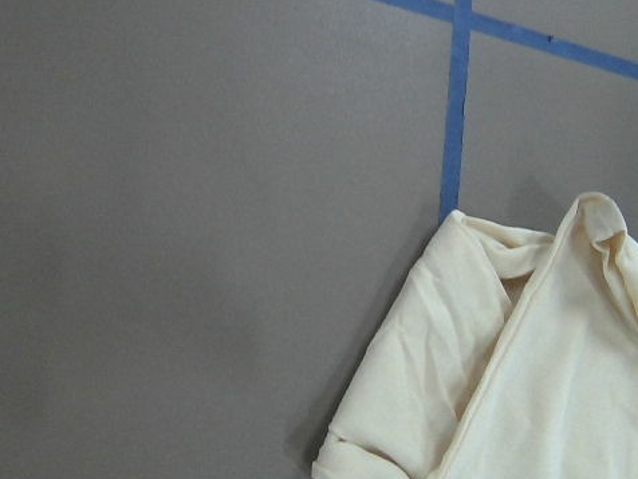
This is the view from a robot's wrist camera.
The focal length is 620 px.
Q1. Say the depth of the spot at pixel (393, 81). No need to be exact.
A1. Approximately 0.28m

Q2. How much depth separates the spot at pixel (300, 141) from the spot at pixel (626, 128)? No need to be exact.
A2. Approximately 0.05m

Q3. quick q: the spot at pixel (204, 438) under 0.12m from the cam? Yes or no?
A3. No

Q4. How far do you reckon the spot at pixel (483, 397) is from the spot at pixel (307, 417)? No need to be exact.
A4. Approximately 0.07m

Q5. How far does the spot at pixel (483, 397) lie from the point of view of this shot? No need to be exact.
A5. Approximately 0.26m

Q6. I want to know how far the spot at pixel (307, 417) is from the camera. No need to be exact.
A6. Approximately 0.25m

